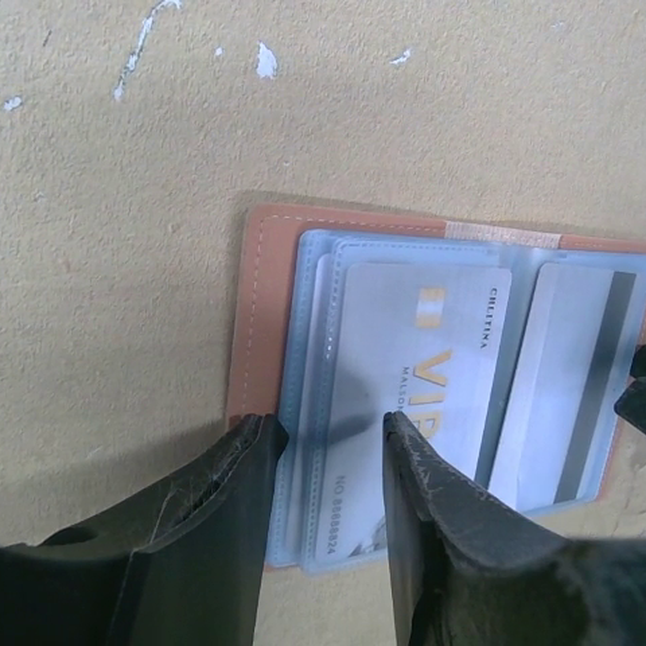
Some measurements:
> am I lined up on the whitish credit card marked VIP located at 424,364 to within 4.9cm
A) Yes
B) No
A) Yes
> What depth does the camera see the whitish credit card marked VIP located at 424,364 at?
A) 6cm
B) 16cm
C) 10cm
B) 16cm
